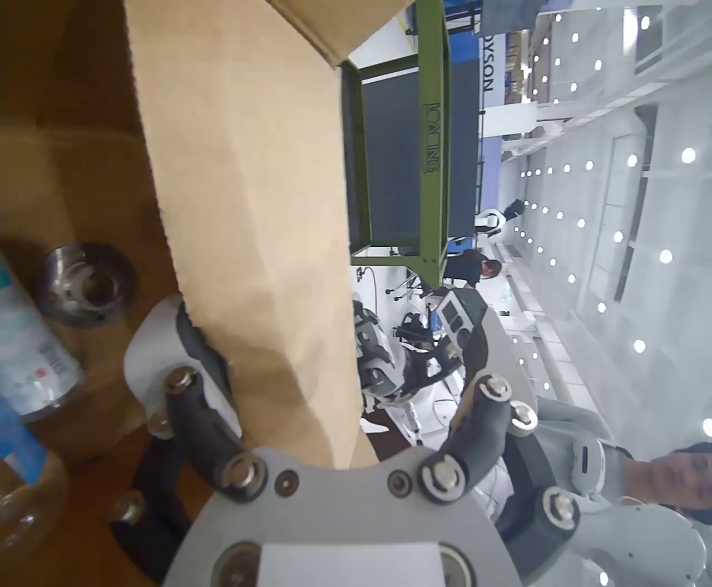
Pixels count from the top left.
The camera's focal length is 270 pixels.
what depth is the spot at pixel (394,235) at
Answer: 111.5 cm
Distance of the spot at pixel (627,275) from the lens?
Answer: 409.4 cm
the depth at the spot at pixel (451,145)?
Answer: 105.6 cm
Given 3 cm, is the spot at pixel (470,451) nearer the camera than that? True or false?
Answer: False
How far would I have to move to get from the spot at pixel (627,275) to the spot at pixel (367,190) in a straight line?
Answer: 549.4 cm
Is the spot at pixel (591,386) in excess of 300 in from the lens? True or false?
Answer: False
